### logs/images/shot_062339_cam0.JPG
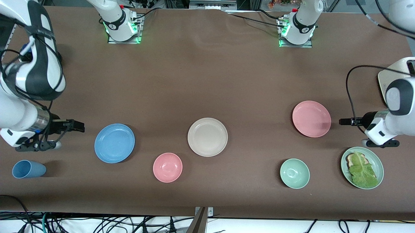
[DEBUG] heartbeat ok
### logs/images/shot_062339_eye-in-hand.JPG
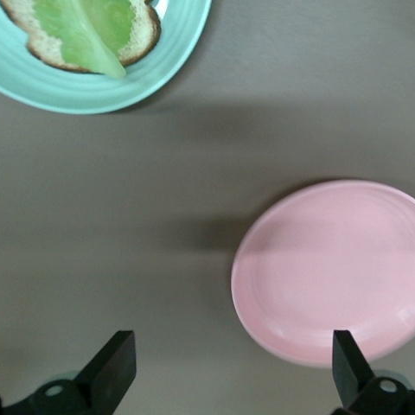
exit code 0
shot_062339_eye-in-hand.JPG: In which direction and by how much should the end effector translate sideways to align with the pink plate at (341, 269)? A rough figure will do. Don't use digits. Nine centimetres to the right.
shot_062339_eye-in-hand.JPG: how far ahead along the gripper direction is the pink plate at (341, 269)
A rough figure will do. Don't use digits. Sixteen centimetres.
